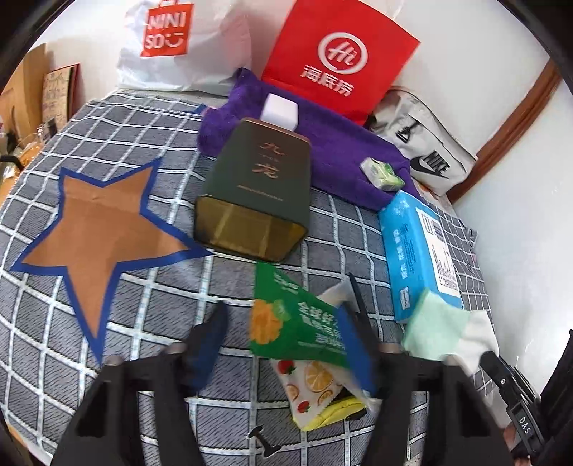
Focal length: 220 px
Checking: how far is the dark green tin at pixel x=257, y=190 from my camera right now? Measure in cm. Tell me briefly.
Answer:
14.2 cm, roughly.
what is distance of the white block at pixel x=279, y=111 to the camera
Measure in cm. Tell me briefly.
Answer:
Approximately 27.3 cm.
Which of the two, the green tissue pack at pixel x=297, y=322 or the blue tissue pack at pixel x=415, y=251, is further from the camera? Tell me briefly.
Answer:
The farther one is the blue tissue pack.
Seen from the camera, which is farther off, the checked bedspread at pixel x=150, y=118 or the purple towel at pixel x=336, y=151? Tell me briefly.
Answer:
Probably the purple towel.
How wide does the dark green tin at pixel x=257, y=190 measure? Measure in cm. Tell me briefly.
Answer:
The dark green tin at pixel x=257, y=190: about 7.5 cm.
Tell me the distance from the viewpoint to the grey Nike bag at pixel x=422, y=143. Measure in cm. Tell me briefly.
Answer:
37.4 cm from the camera.
